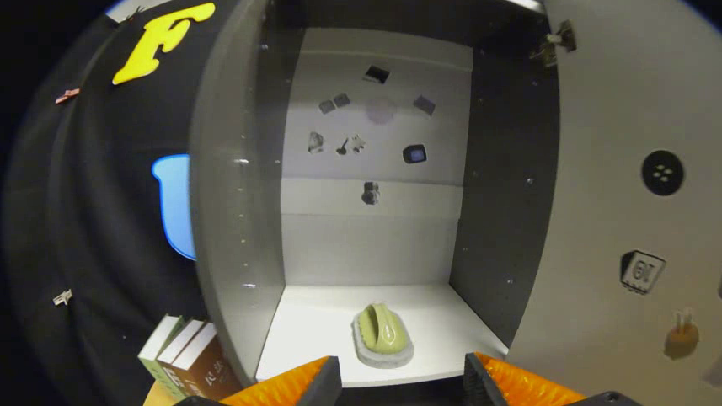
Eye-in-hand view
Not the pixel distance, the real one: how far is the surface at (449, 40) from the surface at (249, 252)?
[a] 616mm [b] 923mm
a

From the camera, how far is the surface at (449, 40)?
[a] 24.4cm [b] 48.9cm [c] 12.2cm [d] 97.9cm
b

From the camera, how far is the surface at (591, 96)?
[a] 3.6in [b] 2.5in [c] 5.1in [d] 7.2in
d

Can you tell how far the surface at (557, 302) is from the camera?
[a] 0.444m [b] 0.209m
b

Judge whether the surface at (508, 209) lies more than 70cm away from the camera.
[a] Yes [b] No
b

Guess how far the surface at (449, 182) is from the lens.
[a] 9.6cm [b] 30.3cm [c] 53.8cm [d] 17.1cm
c

